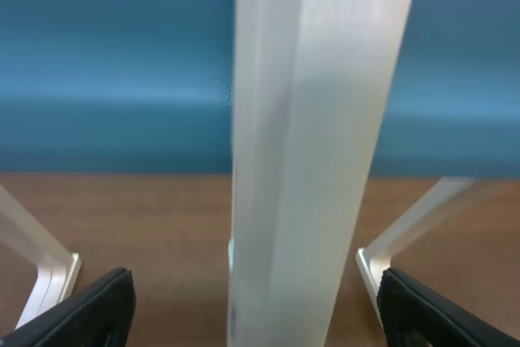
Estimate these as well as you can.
[INFO] Vertical direction from the tool axis to the blue cloth seen at 91,80 in wrist view: up
[INFO] the blue cloth seen at 91,80 side relative to gripper (left/right): left
